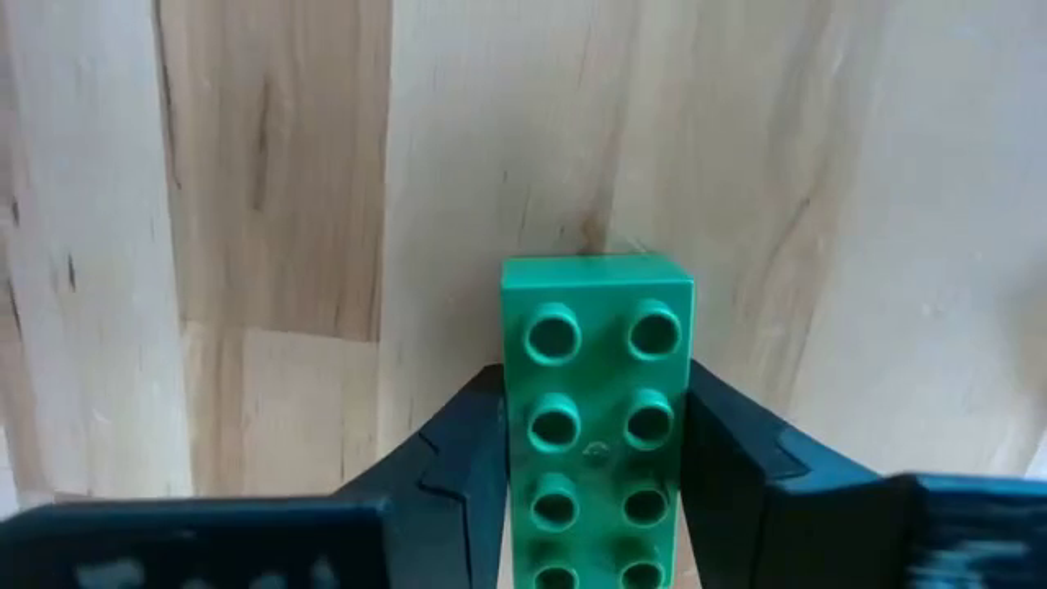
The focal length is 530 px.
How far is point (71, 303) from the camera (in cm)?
11.1
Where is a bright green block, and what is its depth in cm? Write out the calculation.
Pixel: (597, 311)
Edge pixels: (509, 422), (683, 422)
Span in pixels = 683 - 509 = 174 px
Physical span ≈ 2.8 cm
Depth = focal length × physical span / span in pixels = 530 × 2.8 / 174 = 8.5 cm
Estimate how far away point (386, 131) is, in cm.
9.7
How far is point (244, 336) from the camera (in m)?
0.112
